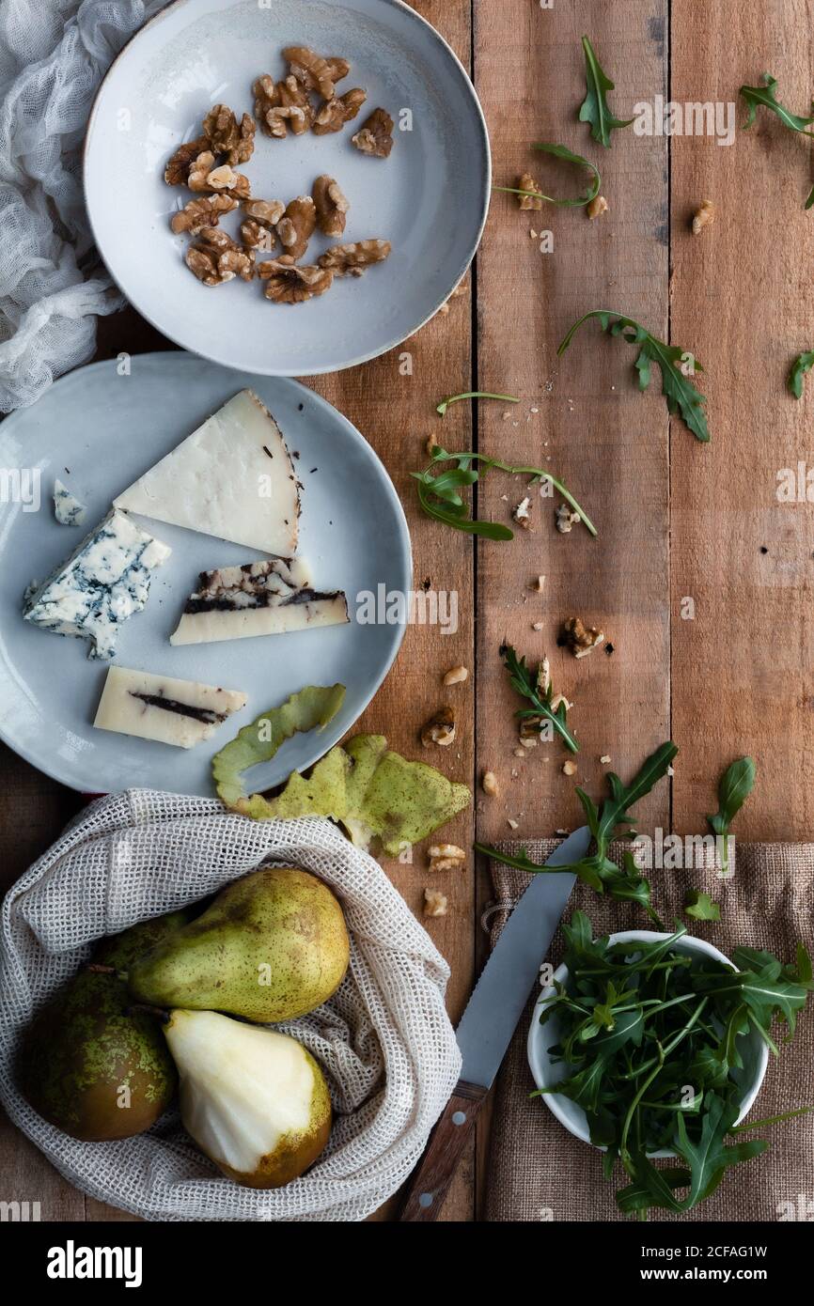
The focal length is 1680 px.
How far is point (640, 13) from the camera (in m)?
0.80
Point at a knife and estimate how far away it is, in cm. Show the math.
Pixel: (493, 1025)
Opposite edges: (414, 1218), (583, 826)
Apparent size = sqrt((583 - 414)^2 + (1218 - 826)^2) = 427 px
Real size ≈ 20.2 cm
Distance = focal length * real size / apparent size = 1680 * 20.2 / 427 = 79.5 cm
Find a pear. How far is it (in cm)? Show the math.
Pixel: (101, 1048)
Opposite edges: (77, 1136), (133, 927)
Apparent size = sqrt((133 - 77)^2 + (1136 - 927)^2) = 216 px
Real size ≈ 9.4 cm
Distance = focal length * real size / apparent size = 1680 * 9.4 / 216 = 73.1 cm
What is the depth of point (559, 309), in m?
0.81
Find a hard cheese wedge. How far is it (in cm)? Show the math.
Pixel: (226, 481)
Opposite edges: (114, 501), (295, 477)
Apparent size = sqrt((295 - 114)^2 + (501 - 477)^2) = 183 px
Real size ≈ 8.6 cm
Distance = focal length * real size / apparent size = 1680 * 8.6 / 183 = 79.0 cm
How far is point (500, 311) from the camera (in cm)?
80.6
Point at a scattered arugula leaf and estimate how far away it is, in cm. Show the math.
Pixel: (602, 837)
Opposite edges: (573, 874), (676, 749)
Apparent size = sqrt((676 - 573)^2 + (874 - 749)^2) = 162 px
Real size ≈ 7.6 cm
Distance = focal length * real size / apparent size = 1680 * 7.6 / 162 = 78.8 cm
